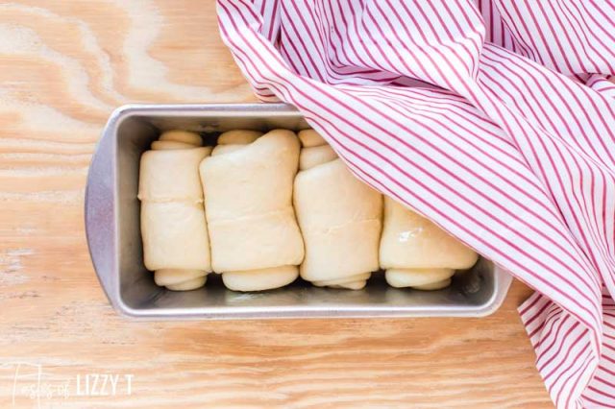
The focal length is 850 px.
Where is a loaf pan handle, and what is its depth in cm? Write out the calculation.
Pixel: (104, 211)
Endpoints: (111, 115), (113, 305)
Size in the image = √((113 - 111)² + (305 - 115)²) = 190 px
Actual size ≈ 11.1 cm
Depth = focal length · actual size / size in the image = 850 · 11.1 / 190 = 49.7 cm
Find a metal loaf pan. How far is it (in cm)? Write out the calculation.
Pixel: (212, 297)
Endpoints: (88, 184), (486, 314)
Size in the image = √((486 - 88)² + (314 - 184)²) = 419 px
Actual size ≈ 25.3 cm
Depth = focal length · actual size / size in the image = 850 · 25.3 / 419 = 51.3 cm
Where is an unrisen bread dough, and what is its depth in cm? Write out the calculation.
Pixel: (254, 208)
Endpoints: (250, 132), (256, 289)
Size in the image = √((256 - 250)² + (289 - 132)²) = 157 px
Actual size ≈ 9.7 cm
Depth = focal length · actual size / size in the image = 850 · 9.7 / 157 = 52.5 cm
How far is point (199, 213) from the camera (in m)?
0.53
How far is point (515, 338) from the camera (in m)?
0.58
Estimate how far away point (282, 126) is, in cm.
53.7
